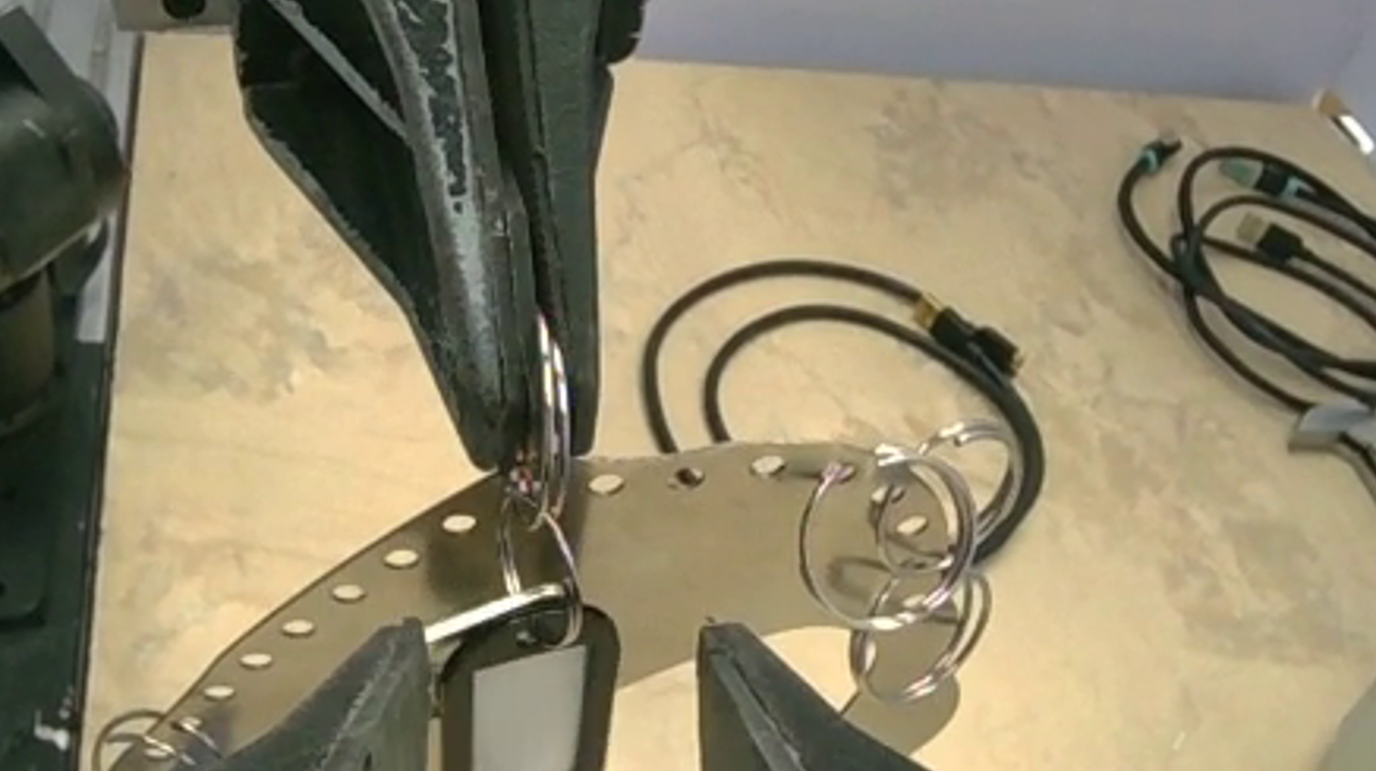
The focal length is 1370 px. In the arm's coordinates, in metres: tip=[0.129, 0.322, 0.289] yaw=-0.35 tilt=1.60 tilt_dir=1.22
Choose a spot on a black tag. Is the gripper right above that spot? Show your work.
Black tag: at (470, 687)
Spot straight below the gripper: (547, 660)
Offset right in the image ≈ -0.008 m
Offset up in the image ≈ -0.002 m
Image right, in the arm's axes = (cos(yaw), sin(yaw)) = (cos(-0.35), sin(-0.35)) = (0.939, -0.343)
Image up, in the arm's axes = (-sin(yaw), cos(yaw)) = (0.343, 0.939)
Move = offset right × image right + offset up × image up = -0.008 × (0.939, -0.343) + (-0.002) × (0.343, 0.939) = (-0.008, 0.001) m
Target = tip + move = (0.129, 0.322) + (-0.008, 0.001) = (0.121, 0.323) m
Distance to move = √((-0.008)² + 0.001²) = 0.008 m
Lined up (within 0.02 m)? 0.008 < 0.02, so yes
